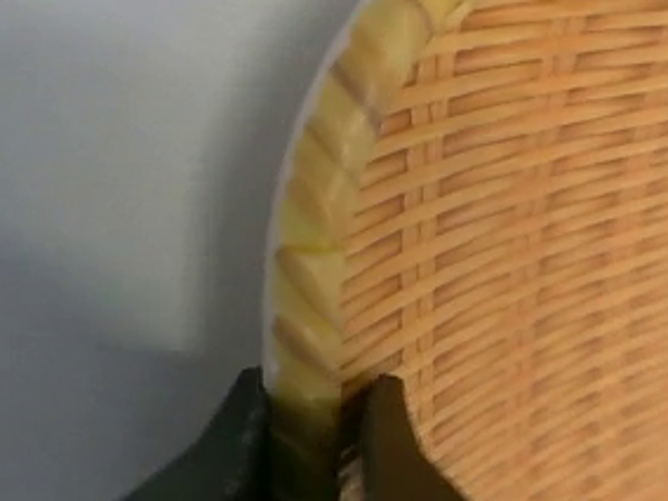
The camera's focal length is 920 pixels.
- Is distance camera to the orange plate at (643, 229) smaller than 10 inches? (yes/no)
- yes
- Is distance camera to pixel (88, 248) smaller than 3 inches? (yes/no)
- no
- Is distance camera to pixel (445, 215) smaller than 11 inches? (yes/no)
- yes
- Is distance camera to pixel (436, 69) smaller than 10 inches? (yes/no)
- yes
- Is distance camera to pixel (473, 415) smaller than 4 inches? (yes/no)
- no
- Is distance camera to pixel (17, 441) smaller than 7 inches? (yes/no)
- yes
